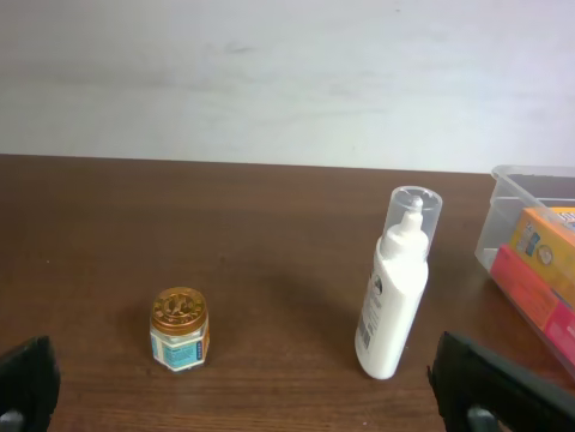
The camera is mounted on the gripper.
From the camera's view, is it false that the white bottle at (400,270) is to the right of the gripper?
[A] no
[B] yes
A
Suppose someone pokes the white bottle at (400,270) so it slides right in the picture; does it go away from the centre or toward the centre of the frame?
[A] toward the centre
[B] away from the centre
B
